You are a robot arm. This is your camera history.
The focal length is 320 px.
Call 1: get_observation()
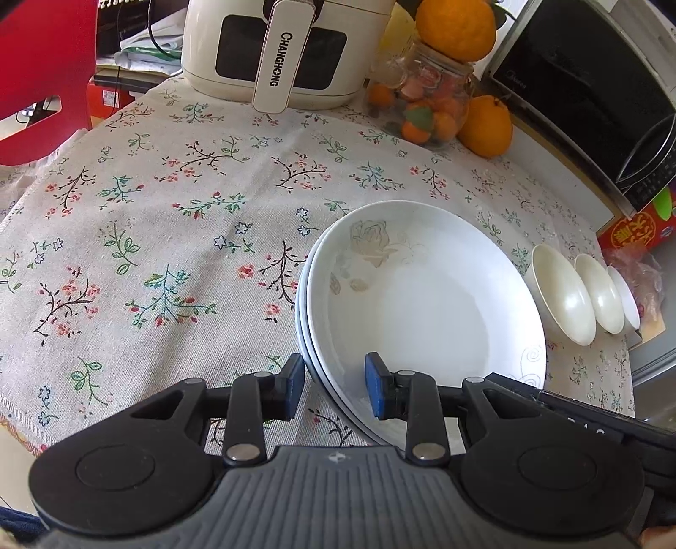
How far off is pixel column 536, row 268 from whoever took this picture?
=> 0.279 meters
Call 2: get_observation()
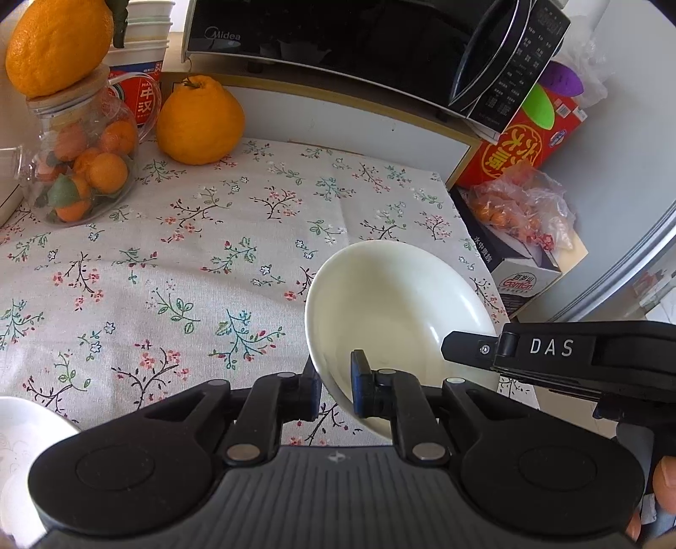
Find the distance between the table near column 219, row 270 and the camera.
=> 0.241 meters
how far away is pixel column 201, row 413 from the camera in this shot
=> 0.072 meters
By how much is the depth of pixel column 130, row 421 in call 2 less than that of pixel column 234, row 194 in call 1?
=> 0.163 meters
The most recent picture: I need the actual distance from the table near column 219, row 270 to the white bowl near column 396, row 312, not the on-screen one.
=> 0.145 meters
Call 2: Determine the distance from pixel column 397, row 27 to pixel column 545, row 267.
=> 0.584 meters
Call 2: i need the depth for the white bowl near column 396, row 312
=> 0.182 meters
